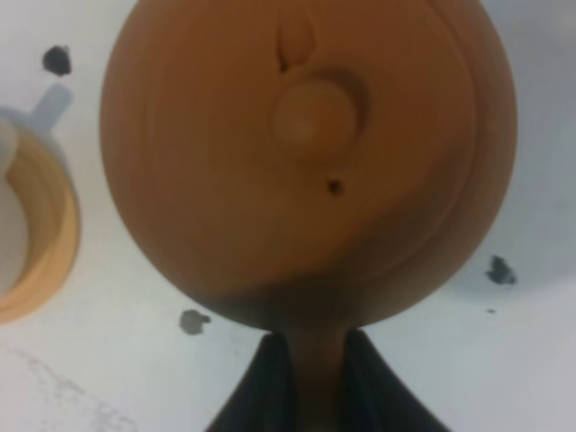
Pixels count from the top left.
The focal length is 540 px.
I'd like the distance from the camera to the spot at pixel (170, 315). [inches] 7.6 in
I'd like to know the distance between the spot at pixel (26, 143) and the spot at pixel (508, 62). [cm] 16.0 cm
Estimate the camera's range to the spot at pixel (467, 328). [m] 0.188 m
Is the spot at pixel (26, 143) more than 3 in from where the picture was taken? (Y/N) Y
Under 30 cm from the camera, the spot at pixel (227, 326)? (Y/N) Y
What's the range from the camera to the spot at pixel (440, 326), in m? 0.188 m
